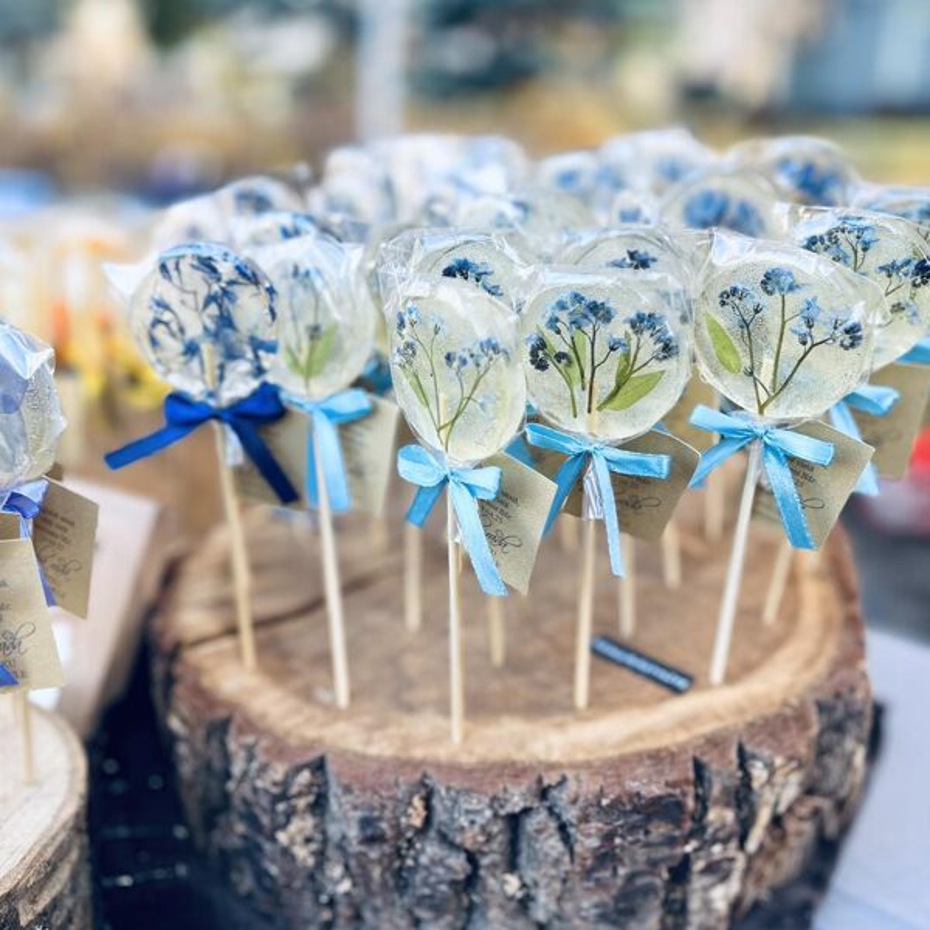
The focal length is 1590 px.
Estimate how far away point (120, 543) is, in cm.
59.0
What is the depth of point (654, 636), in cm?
55.7
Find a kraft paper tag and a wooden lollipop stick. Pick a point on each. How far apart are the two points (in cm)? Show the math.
Kraft paper tag: at (647, 492), depth ≈ 48.6 cm
Wooden lollipop stick: at (332, 588), depth ≈ 51.8 cm
Difference across the image ≈ 10.4 cm
Depth difference = 51.8 - 48.6 = 3.2 cm
Straight-line distance = √(difference across the image² + depth difference²) = √(10.4² + 3.2²) = 10.9 cm
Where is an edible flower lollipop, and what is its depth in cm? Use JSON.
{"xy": [324, 386], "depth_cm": 50.7}
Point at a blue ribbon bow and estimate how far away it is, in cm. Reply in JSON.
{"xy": [231, 417], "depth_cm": 50.9}
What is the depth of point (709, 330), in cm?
46.4
